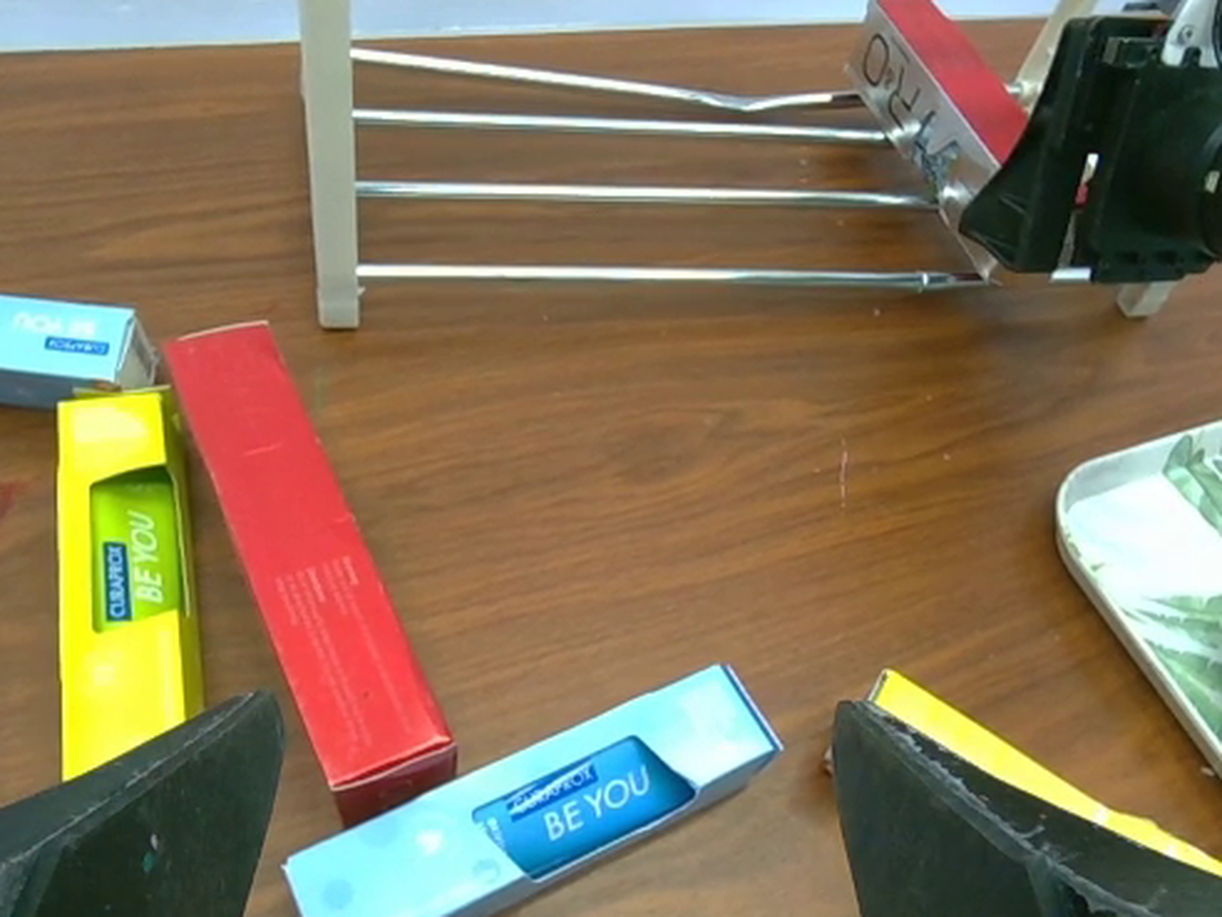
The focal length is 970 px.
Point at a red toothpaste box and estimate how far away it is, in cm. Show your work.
Position in the image: (361, 694)
Edge pixels: (252, 587), (364, 540)
Size in pixels = √((364 − 252)² + (587 − 540)²) = 121 px
Actual size ≈ 3.9 cm
Depth = focal length × actual size ÷ size in pixels = 970 × 3.9 ÷ 121 = 31.3 cm
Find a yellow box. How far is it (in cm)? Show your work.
Position in the image: (130, 615)
Edge pixels: (60, 585), (191, 581)
Size in pixels = √((191 − 60)² + (585 − 581)²) = 131 px
Actual size ≈ 4.2 cm
Depth = focal length × actual size ÷ size in pixels = 970 × 4.2 ÷ 131 = 31.1 cm
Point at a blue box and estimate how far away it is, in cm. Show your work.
Position in the image: (517, 826)
Edge pixels: (503, 761), (560, 880)
Size in pixels = √((560 − 503)² + (880 − 761)²) = 132 px
Actual size ≈ 4.3 cm
Depth = focal length × actual size ÷ size in pixels = 970 × 4.3 ÷ 132 = 31.6 cm
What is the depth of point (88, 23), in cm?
53.5
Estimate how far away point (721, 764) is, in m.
0.33
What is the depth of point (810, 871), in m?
0.34
